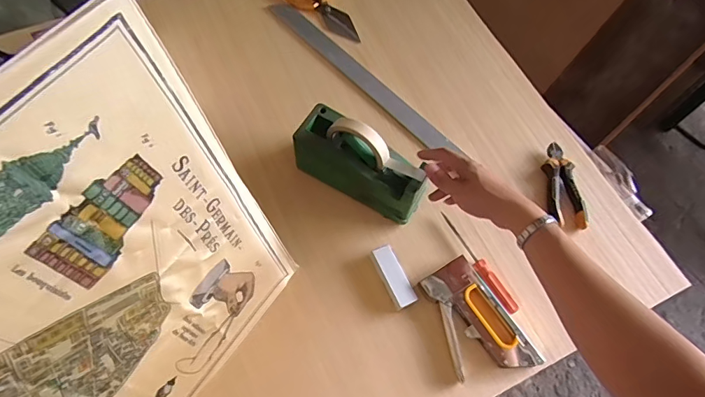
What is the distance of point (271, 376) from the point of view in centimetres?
59.5

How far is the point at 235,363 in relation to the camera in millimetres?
595

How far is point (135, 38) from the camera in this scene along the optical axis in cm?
30.4

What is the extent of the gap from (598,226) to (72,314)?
2.324 feet

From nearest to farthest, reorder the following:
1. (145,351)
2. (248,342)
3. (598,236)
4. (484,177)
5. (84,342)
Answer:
(84,342) → (145,351) → (484,177) → (248,342) → (598,236)

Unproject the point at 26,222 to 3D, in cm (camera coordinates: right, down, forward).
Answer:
(-22.0, 1.6, 29.9)

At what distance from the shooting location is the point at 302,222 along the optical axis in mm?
683

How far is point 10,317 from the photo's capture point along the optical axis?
12.64 inches

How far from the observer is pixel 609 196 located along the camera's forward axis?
2.403ft

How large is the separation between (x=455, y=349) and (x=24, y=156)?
1.734 ft

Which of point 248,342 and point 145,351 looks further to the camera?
point 248,342

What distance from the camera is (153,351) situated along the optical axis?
0.466 metres

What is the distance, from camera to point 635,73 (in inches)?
51.95

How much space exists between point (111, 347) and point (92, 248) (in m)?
0.118

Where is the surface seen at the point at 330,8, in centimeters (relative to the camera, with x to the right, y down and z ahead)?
(-4.3, -37.3, 86.7)

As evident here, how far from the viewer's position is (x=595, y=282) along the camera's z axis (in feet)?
1.435

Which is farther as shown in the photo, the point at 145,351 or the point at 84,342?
the point at 145,351

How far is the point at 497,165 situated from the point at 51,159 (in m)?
0.633

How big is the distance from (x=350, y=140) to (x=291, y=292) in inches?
9.19

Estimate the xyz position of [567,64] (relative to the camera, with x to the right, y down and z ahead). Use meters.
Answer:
(0.683, -0.426, 1.408)

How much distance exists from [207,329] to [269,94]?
1.404ft

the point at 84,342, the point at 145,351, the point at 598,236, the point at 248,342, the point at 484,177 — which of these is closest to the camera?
the point at 84,342
